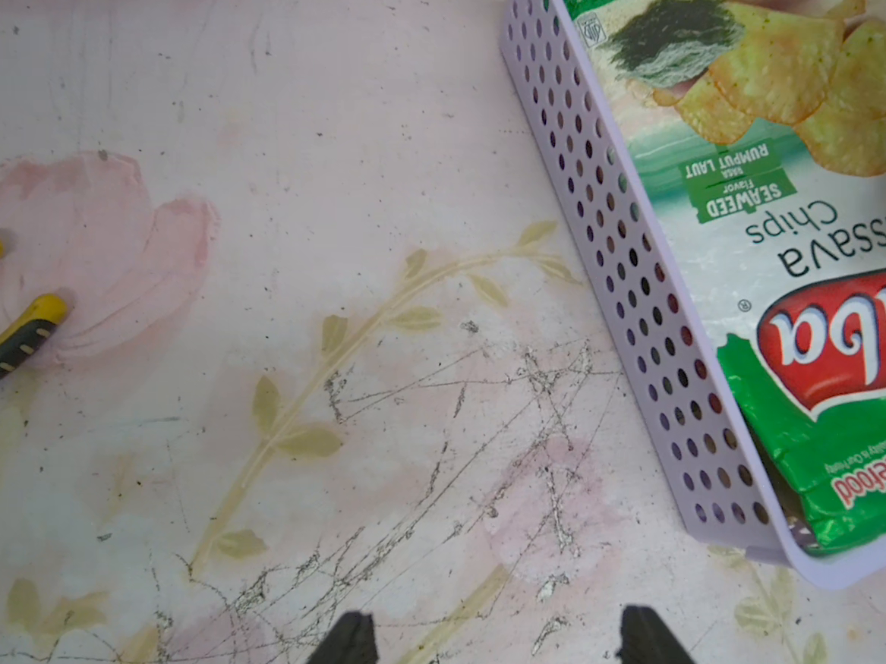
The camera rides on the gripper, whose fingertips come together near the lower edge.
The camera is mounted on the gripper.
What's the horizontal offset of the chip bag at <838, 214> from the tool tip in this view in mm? 160 to the right
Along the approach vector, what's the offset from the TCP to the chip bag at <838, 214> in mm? 179
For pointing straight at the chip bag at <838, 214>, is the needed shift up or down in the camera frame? up
